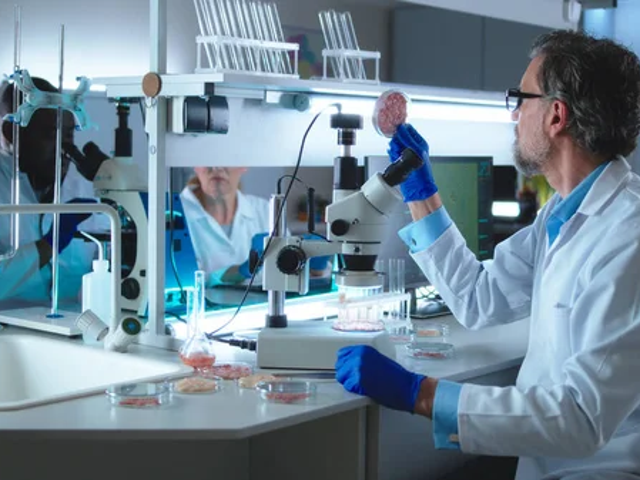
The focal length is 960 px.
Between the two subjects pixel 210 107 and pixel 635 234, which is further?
pixel 210 107

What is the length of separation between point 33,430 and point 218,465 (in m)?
0.76

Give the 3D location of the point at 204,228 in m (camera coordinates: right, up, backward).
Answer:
(-0.54, 0.05, -4.50)

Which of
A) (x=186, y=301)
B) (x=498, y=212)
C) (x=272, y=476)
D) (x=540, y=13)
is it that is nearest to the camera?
(x=272, y=476)

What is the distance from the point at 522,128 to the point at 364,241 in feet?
1.28

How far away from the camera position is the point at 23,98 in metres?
2.36

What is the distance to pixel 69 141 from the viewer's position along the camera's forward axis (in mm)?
2688

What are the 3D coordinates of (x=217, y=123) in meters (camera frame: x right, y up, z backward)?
(-0.23, 0.26, -2.16)

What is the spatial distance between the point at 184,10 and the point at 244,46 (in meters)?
2.54

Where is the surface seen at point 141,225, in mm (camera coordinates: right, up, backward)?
(-415, 33, -2262)

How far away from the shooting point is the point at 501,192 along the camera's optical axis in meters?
3.94

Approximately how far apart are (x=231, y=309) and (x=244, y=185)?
2.45 m

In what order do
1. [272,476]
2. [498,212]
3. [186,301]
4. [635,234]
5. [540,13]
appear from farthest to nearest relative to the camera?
1. [498,212]
2. [540,13]
3. [186,301]
4. [272,476]
5. [635,234]

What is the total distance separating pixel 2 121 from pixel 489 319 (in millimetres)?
1708

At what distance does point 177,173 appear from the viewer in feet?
8.98

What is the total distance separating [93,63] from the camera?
441 centimetres

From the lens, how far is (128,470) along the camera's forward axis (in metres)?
1.93

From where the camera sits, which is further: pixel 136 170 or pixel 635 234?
pixel 136 170

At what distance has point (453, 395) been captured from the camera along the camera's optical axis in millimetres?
1644

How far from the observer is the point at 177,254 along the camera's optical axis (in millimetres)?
2436

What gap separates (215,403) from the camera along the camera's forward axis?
64.8 inches

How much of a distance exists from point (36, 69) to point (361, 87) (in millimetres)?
2295

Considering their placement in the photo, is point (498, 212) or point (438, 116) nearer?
point (438, 116)
